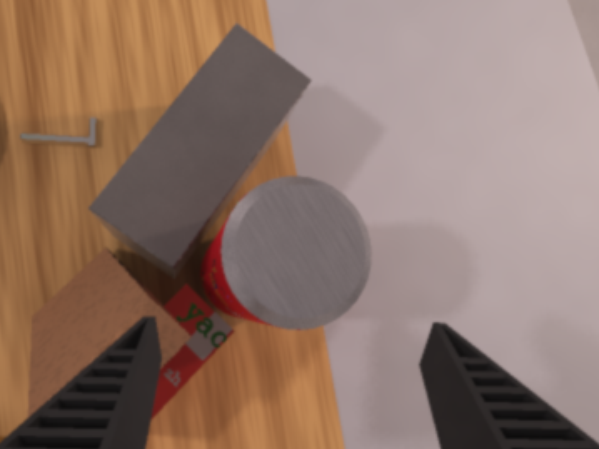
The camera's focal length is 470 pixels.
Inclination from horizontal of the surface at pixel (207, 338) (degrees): 0
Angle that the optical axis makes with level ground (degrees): 72
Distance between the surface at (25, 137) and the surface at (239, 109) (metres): 0.139
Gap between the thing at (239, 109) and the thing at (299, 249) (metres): 0.006
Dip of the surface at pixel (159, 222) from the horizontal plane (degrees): 0
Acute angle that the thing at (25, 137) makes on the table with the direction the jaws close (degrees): 1
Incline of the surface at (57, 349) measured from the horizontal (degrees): 69
